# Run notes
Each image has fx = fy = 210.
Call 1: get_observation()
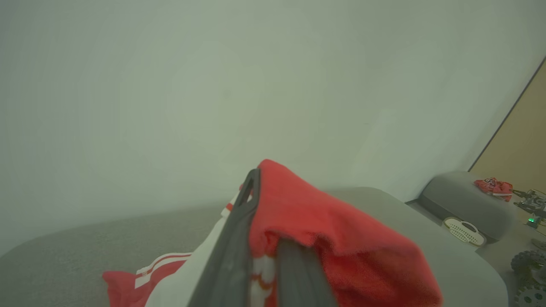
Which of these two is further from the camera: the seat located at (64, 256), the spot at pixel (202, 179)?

The spot at pixel (202, 179)

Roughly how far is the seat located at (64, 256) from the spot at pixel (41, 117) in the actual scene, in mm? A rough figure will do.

185 millimeters

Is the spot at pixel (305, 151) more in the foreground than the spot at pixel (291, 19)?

Nope

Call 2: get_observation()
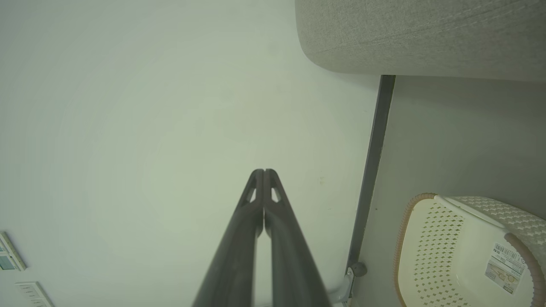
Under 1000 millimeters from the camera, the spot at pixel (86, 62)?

Yep

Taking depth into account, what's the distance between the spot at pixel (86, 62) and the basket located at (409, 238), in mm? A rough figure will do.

834 millimeters

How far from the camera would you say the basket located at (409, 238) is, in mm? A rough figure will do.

441 millimeters

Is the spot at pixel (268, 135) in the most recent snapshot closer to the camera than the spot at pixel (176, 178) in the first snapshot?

Nope

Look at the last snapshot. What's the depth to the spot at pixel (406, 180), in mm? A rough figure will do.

585 millimeters

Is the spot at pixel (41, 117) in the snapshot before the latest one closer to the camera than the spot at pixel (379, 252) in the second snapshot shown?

Yep

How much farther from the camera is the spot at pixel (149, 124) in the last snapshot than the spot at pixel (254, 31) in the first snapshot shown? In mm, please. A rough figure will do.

218 millimeters

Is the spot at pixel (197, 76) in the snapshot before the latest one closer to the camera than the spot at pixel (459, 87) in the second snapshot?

Yep

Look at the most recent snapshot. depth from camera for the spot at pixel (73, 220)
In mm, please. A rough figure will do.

620 millimeters

